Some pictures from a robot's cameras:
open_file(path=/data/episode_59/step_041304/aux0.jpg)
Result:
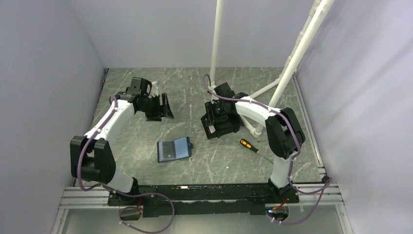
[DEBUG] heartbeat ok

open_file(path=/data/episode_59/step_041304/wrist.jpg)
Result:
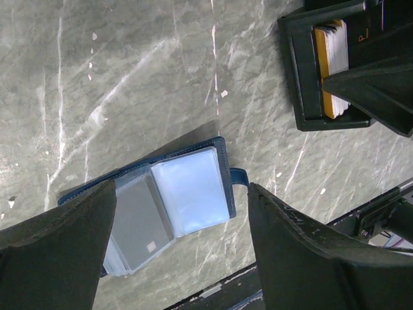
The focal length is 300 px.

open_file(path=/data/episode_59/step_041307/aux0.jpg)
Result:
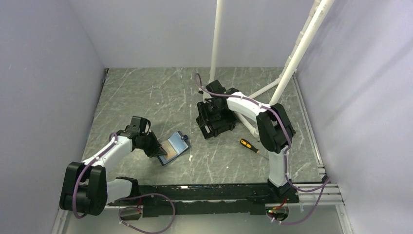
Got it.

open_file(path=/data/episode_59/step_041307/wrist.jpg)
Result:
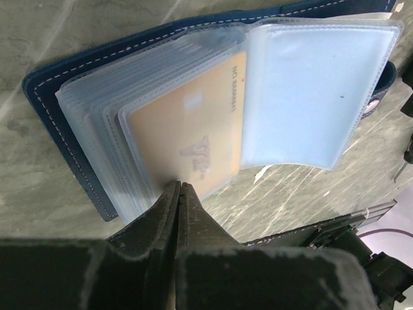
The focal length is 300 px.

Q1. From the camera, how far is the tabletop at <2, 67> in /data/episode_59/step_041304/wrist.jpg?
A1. Approximately 0.194 m.

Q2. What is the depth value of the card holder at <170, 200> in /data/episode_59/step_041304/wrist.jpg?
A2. It's 0.294 m away.

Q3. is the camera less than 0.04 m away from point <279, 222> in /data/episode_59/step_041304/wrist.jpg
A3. Nope.

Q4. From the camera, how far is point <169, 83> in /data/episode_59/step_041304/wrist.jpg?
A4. Roughly 0.259 m.

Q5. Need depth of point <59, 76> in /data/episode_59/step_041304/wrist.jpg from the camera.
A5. 0.213 m from the camera.

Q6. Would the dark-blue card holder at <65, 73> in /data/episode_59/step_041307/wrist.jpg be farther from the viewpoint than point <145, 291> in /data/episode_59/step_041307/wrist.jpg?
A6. Yep.

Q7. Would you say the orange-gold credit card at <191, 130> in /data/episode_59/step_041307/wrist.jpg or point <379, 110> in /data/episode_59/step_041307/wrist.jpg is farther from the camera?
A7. Looks like point <379, 110> in /data/episode_59/step_041307/wrist.jpg.

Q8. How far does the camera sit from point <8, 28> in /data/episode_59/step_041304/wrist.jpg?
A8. Roughly 0.188 m from the viewpoint.

